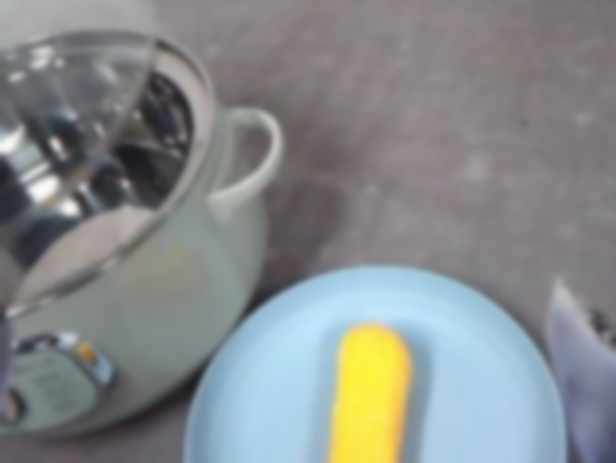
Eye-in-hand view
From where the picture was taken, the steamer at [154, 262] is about 398mm away.
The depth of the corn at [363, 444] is 397mm.
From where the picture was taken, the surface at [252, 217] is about 471mm away.
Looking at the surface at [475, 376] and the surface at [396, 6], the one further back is the surface at [396, 6].
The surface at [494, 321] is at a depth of 447mm.
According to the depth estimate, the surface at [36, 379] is 395mm from the camera.
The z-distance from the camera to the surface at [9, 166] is 531mm.
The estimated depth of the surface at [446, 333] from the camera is 463mm.
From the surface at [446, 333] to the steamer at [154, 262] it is 178mm.
